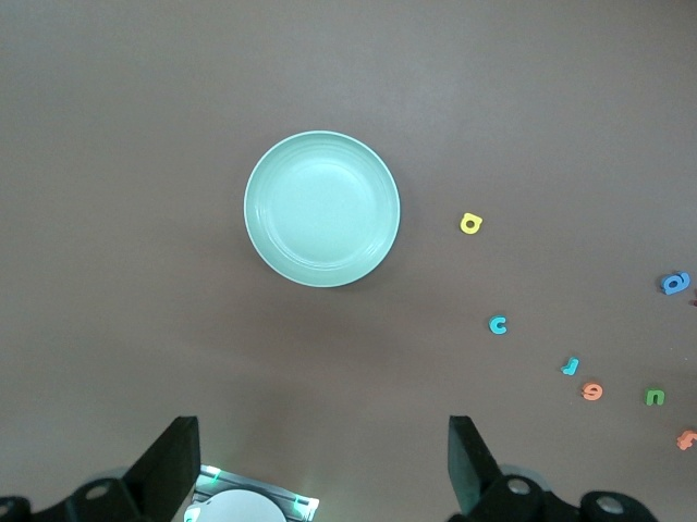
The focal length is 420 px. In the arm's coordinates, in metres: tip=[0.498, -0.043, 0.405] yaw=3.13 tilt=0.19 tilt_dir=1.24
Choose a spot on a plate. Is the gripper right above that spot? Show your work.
Plate: pixel (320, 195)
Spot straight below the gripper: (361, 232)
Offset right in the image ~ -0.053 m
Offset up in the image ~ 0.049 m
Image right, in the arm's axes = (cos(yaw), sin(yaw)) = (cos(3.13), sin(3.13)) = (-1.000, 0.012)
Image up, in the arm's axes = (-sin(yaw), cos(yaw)) = (-0.012, -1.000)
Move = offset right * image right + offset up * image up = -0.053 * (-1.000, 0.012) + 0.049 * (-0.012, -1.000) = (0.052, -0.050) m
New position = tip + move = (0.498, -0.043) + (0.052, -0.050) = (0.550, -0.093) m
Length of the move = sqrt(0.052**2 + (-0.050)**2) = 0.072 m
Lined up (within 0.02 m)? 0.072 >= 0.02, so no
